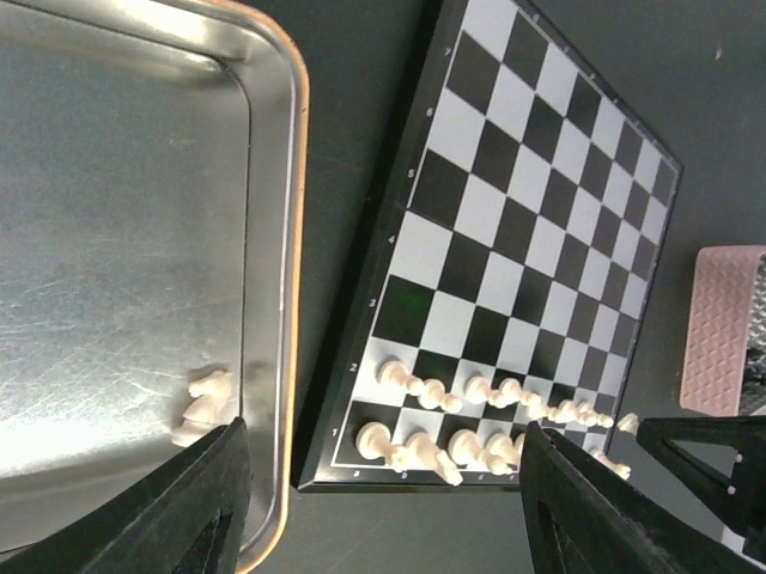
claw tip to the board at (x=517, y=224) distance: 21 cm
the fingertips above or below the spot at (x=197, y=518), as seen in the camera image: above
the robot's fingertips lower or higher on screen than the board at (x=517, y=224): lower
